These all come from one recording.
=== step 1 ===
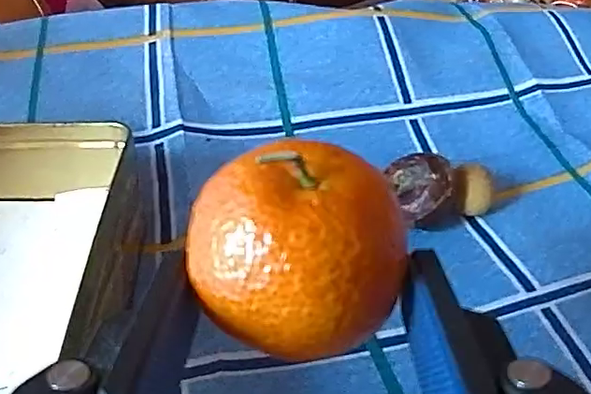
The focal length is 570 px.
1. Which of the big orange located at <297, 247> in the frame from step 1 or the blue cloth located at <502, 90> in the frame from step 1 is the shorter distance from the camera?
The big orange.
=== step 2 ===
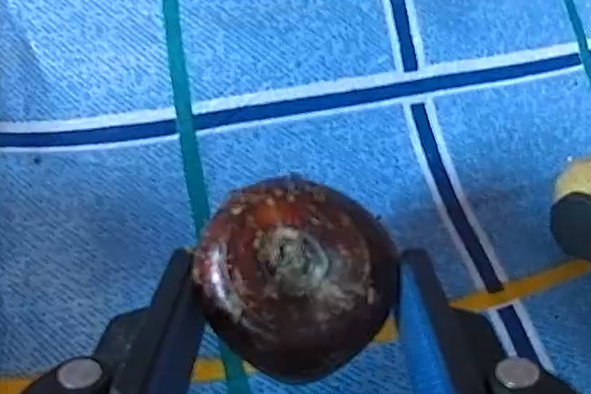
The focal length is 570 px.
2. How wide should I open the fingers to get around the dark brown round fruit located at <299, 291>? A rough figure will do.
0.04 m.
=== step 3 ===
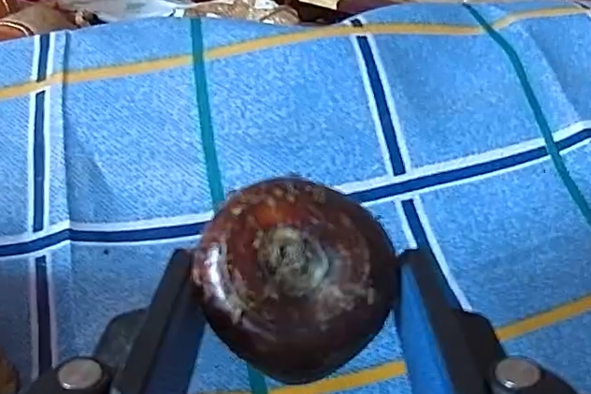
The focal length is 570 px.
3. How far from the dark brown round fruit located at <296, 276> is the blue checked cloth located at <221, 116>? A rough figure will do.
0.15 m.
